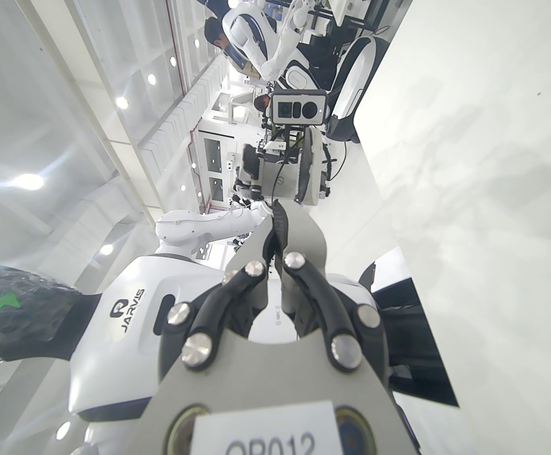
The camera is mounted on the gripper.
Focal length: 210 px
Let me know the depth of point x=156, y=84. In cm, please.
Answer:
Roughly 436.3 centimeters.
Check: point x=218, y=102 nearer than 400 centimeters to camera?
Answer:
No.
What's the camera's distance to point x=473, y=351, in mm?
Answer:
Roughly 182 millimeters.
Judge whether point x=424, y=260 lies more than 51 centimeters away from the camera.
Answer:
No.
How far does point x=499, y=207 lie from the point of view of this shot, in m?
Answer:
Roughly 0.180 meters.
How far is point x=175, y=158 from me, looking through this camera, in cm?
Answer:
Roughly 524.4 centimeters.
